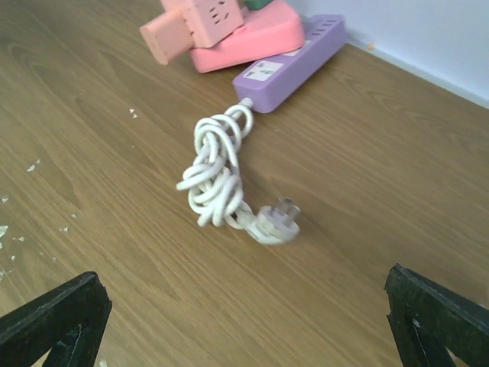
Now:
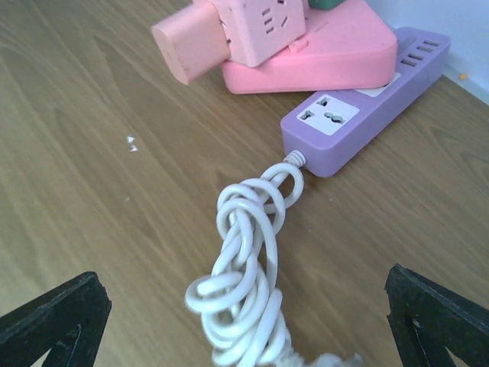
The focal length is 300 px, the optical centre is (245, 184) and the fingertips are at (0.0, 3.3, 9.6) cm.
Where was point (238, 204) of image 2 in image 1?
[207, 128]
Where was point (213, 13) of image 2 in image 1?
[179, 15]
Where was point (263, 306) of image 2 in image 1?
[225, 180]
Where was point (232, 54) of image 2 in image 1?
[195, 42]
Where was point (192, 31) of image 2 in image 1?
[167, 27]
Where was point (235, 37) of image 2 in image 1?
[195, 27]
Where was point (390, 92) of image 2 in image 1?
[303, 51]
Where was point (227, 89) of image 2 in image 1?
[197, 71]
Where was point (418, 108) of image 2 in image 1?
[335, 67]
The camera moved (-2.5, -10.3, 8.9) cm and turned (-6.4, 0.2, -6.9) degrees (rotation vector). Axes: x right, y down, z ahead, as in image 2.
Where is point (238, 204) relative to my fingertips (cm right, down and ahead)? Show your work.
Match in image 1: (207, 128)
Lens distortion: small
Without the rotation = (207, 128) rotated by (6.4, -0.2, 6.9) degrees = (214, 88)
Parallax in y = 88 - 204 = -116 px
Pixels from centre = 88 - 184 = -96 px
Depth = (focal length · move down - pixels from centre · move ahead) / parallax = (300 · (-10.3) - (-96) · 8.9) / (-116) = (-3090 - (-854.4)) / (-116) = -2235.6 / (-116) = 19.3 cm
Right of the camera = (x - centre x) · depth / focal length = (238 - 245) · 19.3 / 300 = -0.5 cm
Down from the camera = (y - centre y) · depth / focal length = (204 - 184) · 19.3 / 300 = 1.3 cm
From the fingertips = (right, down, depth) - fingertips = (-0.5, 1.3, 19.3) - (0.0, 3.3, 9.6) = (-0.5, -2.0, 9.7) cm
Between the fingers? no
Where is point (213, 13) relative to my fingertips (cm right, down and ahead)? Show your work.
Match in image 1: (179, 15)
Lens distortion: small
Without the rotation = (179, 15) rotated by (6.4, -0.2, 6.9) degrees = (197, -40)
Parallax in y = -40 - 13 = -53 px
Pixels from centre = -40 - 184 = -224 px
Depth = (focal length · move down - pixels from centre · move ahead) / parallax = (300 · (-10.3) - (-224) · 8.9) / (-53) = (-3090 - (-1993.6)) / (-53) = -1096.4 / (-53) = 20.7 cm
Right of the camera ≈ -2.3 cm
Down from the camera ≈ -11.9 cm
From the fingertips = (right, down, depth) - fingertips = (-2.3, -11.9, 20.7) - (0.0, 3.3, 9.6) = (-2.3, -15.2, 11.1) cm
Between the fingers? no
